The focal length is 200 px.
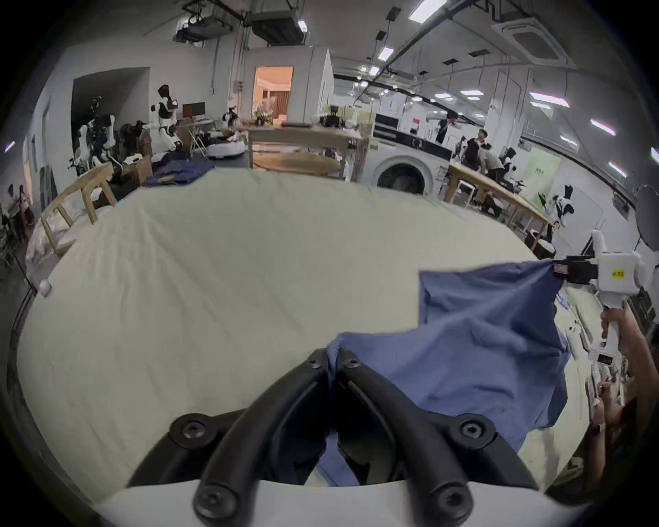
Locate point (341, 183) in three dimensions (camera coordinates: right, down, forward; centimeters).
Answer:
(4.7, -33.5, 76.2)

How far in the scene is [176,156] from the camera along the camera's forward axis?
2172 millimetres

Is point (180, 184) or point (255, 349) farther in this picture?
point (180, 184)

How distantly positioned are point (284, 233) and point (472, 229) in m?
0.736

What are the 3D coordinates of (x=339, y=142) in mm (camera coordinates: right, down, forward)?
(69, -831, 1170)

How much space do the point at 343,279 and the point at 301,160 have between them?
1473 mm

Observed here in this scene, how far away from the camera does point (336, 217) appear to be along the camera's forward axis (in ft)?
1.669

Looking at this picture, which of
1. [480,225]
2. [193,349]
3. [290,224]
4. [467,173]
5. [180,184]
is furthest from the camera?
[467,173]

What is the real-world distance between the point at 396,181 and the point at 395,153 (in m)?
0.211

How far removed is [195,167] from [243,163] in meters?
2.646

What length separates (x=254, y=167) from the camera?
4.551 feet

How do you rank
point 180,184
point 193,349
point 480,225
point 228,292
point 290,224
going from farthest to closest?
point 480,225 → point 180,184 → point 290,224 → point 228,292 → point 193,349

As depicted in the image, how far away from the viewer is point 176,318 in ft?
0.719

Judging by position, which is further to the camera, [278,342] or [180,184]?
[180,184]

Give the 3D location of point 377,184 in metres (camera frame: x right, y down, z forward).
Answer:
(0.324, -0.545, 1.230)

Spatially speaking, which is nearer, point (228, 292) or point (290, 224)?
point (228, 292)

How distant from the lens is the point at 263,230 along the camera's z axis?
0.409m

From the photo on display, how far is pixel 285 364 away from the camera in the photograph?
21.4cm

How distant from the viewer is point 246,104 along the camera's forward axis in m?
4.132

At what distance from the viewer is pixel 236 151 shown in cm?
284.1

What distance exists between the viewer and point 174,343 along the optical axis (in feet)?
0.634

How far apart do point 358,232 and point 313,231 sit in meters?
0.111

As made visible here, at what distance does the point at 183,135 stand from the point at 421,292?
475.9 centimetres
